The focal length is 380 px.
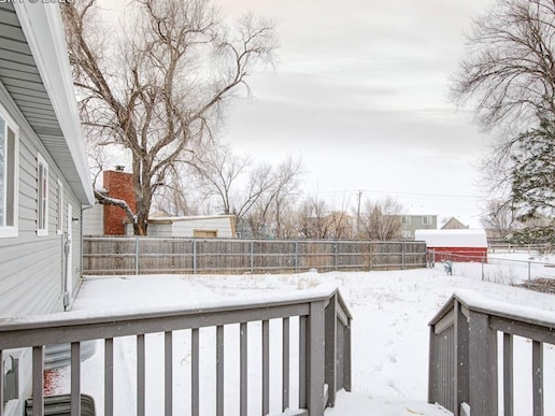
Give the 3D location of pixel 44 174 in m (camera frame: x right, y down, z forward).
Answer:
(-2.87, -0.40, 4.83)

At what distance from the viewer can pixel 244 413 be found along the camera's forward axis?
208cm

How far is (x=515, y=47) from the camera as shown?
13.0 metres

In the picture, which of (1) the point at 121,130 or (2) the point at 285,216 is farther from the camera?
(2) the point at 285,216

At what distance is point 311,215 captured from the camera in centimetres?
2703

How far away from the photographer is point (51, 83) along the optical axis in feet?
8.53

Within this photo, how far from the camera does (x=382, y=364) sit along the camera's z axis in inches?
223

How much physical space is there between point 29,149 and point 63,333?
2965mm

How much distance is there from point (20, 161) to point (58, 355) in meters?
2.29

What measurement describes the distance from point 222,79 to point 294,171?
409 inches

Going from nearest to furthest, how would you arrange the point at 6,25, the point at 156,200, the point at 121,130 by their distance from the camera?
the point at 6,25
the point at 121,130
the point at 156,200

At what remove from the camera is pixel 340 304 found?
3303 mm

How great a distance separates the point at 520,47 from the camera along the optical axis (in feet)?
42.4

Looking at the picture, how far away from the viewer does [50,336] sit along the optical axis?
5.02 ft

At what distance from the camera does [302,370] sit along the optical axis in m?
2.32

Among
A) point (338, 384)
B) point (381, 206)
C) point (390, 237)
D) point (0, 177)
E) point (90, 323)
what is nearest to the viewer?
point (90, 323)

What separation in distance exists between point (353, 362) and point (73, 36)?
50.9ft

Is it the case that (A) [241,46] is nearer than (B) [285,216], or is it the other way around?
(A) [241,46]

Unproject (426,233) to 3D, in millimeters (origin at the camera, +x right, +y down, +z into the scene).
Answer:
(10652, 1866, 27179)

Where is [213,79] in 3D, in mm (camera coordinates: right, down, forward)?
(-2961, -5974, 18202)

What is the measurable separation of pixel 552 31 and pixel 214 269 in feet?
47.7

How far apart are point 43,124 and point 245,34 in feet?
53.0

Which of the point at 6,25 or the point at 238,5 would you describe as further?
the point at 238,5
